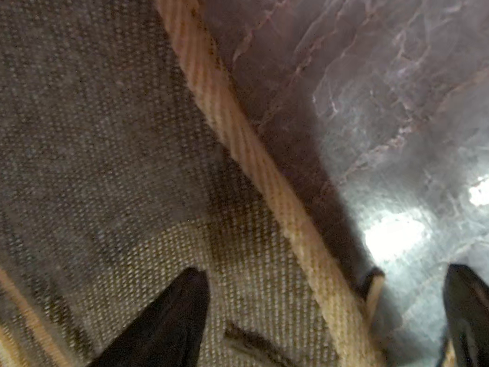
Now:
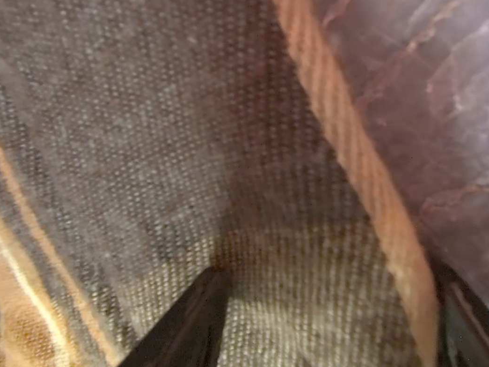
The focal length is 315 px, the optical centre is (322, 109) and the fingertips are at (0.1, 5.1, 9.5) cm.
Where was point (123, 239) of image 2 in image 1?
[72, 251]
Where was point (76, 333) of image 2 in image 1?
[29, 352]
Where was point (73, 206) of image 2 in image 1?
[25, 229]
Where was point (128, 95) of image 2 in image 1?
[70, 129]
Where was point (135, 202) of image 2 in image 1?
[80, 218]
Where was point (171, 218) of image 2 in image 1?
[111, 227]
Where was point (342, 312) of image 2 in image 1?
[256, 275]
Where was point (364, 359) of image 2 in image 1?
[276, 305]
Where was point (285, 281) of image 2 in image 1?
[213, 261]
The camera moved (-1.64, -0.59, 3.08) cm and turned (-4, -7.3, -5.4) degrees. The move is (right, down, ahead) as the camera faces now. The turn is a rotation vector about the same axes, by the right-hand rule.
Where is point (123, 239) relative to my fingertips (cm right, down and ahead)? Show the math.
Same point in image 1: (72, 251)
Lens distortion: small
With the camera's turn undone = (72, 251) rotated by (4, 7.3, 5.4) degrees = (127, 195)
Shift in y = 195 - 239 = -44 px
Pixels from centre = 195 - 109 = 86 px
Depth = (focal length * move down - pixels from centre * move ahead) / shift = (315 * (-0.59) - 86 * 3.08) / (-44) = (-185.85 - 264.88) / (-44) = -450.73 / (-44) = 10.2 cm
Right of the camera: about -6.4 cm
Down from the camera: about 4.0 cm
From the fingertips = (right, down, depth) - fingertips = (-6.4, 4.0, 10.2) - (0.1, 5.1, 9.5) = (-6.5, -1.1, 0.7) cm
If I closed now, would that point be between the fingertips? no
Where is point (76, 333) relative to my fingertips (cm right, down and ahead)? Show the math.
Same point in image 1: (29, 352)
Lens distortion: small
With the camera's turn undone = (29, 352) rotated by (4, 7.3, 5.4) degrees = (90, 275)
Shift in y = 275 - 333 = -58 px
Pixels from centre = 275 - 109 = 166 px
Depth = (focal length * move down - pixels from centre * move ahead) / shift = (315 * (-0.59) - 166 * 3.08) / (-58) = (-185.85 - 511.28) / (-58) = -697.13 / (-58) = 12.0 cm
Right of the camera: about -9.4 cm
Down from the camera: about 8.0 cm
From the fingertips = (right, down, depth) - fingertips = (-9.4, 8.0, 12.0) - (0.1, 5.1, 9.5) = (-9.5, 2.9, 2.5) cm
If I closed now, would that point be between the fingertips? no
